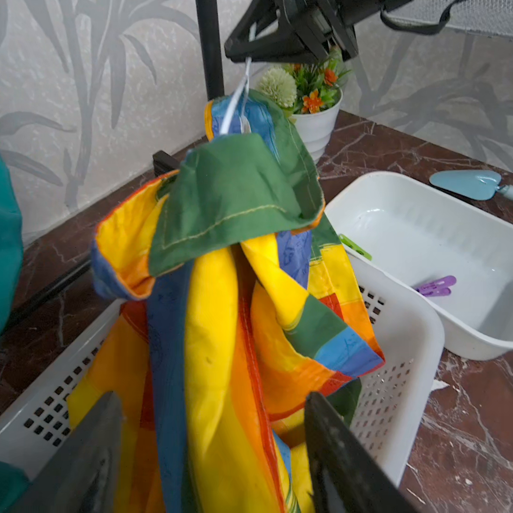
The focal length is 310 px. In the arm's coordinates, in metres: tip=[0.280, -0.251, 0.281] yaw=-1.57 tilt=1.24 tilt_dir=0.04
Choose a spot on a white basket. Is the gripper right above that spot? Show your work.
White basket: at (26, 434)
Spot straight below the gripper: (247, 507)
Offset right in the picture ≈ -0.186 m
Offset up in the picture ≈ 0.041 m
Picture right, in the arm's axes = (cos(yaw), sin(yaw)) = (cos(-1.57), sin(-1.57)) = (0.001, -1.000)
Picture up, in the arm's axes = (-sin(yaw), cos(yaw)) = (1.000, 0.001)
Move = offset right × picture right + offset up × picture up = -0.186 × (0.001, -1.000) + 0.041 × (1.000, 0.001) = (0.041, 0.186) m
Goal = tip + move = (0.280, -0.251) + (0.041, 0.186) = (0.321, -0.065) m
Distance to move = √(0.041² + 0.186²) = 0.190 m
Lined up (within 0.02 m)? 0.190 ≥ 0.02, so no
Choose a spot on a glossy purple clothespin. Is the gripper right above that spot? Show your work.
Glossy purple clothespin: at (437, 288)
Spot straight below the gripper: (247, 507)
Offset right in the picture ≈ 0.249 m
Offset up in the picture ≈ 0.192 m
Picture right, in the arm's axes = (cos(yaw), sin(yaw)) = (cos(-1.57), sin(-1.57)) = (0.001, -1.000)
Picture up, in the arm's axes = (-sin(yaw), cos(yaw)) = (1.000, 0.001)
Move = offset right × picture right + offset up × picture up = 0.249 × (0.001, -1.000) + 0.192 × (1.000, 0.001) = (0.192, -0.249) m
Goal = tip + move = (0.280, -0.251) + (0.192, -0.249) = (0.472, -0.500) m
Distance to move = √(0.192² + (-0.249)²) = 0.314 m
Lined up (within 0.02 m)? 0.314 ≥ 0.02, so no
